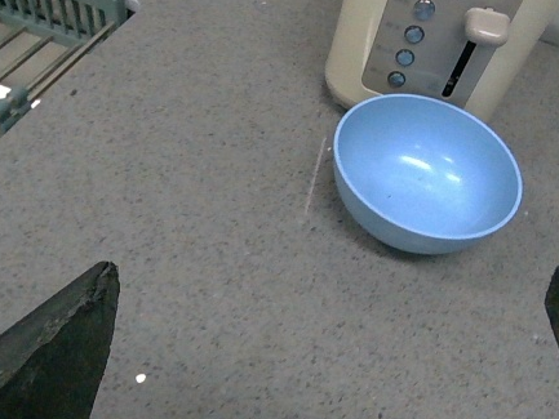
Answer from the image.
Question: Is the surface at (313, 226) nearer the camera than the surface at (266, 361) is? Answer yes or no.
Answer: No

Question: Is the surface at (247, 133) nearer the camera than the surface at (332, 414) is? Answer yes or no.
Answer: No

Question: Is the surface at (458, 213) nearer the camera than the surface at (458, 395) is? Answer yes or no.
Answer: No

